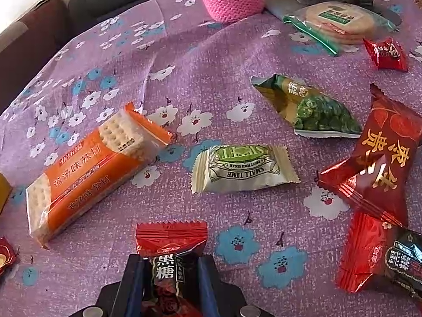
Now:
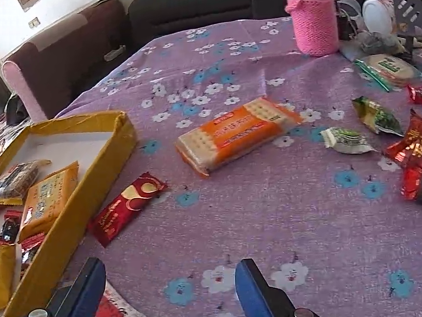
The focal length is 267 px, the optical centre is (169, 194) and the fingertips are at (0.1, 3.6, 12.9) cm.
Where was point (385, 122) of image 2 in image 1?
[318, 119]
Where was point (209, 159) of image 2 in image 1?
[42, 223]
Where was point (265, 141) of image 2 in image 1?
[120, 181]
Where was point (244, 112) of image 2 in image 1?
[96, 139]
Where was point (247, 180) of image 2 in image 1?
[88, 250]
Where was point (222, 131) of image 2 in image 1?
[62, 178]
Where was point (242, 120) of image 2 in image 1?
[88, 154]
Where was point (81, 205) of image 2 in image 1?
out of view
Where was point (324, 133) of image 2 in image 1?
[200, 158]
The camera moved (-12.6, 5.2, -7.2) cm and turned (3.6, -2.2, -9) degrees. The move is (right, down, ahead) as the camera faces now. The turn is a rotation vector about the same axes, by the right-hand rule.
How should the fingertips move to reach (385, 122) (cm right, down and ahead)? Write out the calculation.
In image 1: (318, 119)
Lens distortion: too large to triangulate
Estimated depth ≈ 19.0 cm
Right of the camera ≈ 21.3 cm
Down from the camera ≈ -7.0 cm
Offset = (right, down, depth) − fingertips = (21.3, -7.0, 19.0) − (0.1, 3.6, 12.9) = (21.2, -10.6, 6.1) cm
Between the fingers? no
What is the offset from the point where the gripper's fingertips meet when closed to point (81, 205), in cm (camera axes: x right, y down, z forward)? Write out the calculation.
In image 1: out of view, so can't triangulate
Estimated depth ≈ 25.2 cm
Right of the camera ≈ -8.6 cm
Down from the camera ≈ 1.1 cm
Offset = (right, down, depth) − fingertips = (-8.6, 1.1, 25.2) − (0.1, 3.6, 12.9) = (-8.7, -2.5, 12.3) cm
Between the fingers? no
